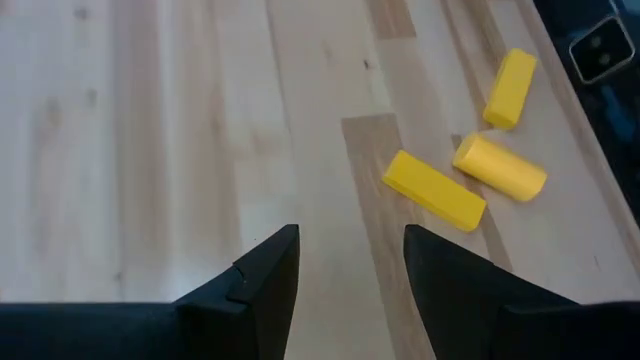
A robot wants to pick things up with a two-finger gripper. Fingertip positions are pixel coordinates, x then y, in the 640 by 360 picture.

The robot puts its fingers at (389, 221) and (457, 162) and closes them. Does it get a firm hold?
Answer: No

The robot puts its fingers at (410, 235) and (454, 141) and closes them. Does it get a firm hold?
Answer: No

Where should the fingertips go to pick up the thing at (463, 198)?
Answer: [[385, 153], [481, 222]]

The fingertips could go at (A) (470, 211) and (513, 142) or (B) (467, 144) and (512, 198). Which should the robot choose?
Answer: A

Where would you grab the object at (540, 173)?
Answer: [[453, 133], [527, 210]]

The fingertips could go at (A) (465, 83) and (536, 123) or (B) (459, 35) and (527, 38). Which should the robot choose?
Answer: A

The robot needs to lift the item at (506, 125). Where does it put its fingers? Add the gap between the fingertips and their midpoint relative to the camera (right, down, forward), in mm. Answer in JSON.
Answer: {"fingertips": [[482, 77], [529, 102]], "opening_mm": 48, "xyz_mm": [163, -83, 286]}

